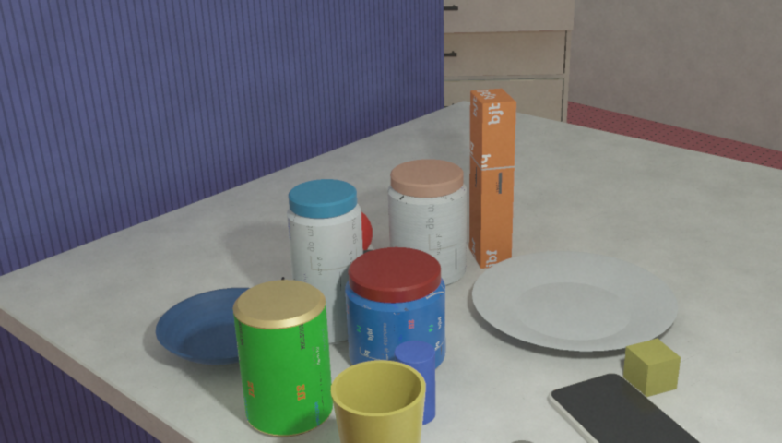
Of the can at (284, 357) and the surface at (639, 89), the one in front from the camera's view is the can at (284, 357).
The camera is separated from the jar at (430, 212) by 88.7 cm.
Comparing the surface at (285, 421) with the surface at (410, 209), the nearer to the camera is the surface at (285, 421).
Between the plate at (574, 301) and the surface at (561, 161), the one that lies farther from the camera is the surface at (561, 161).
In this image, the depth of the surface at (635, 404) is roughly 72.3 cm.
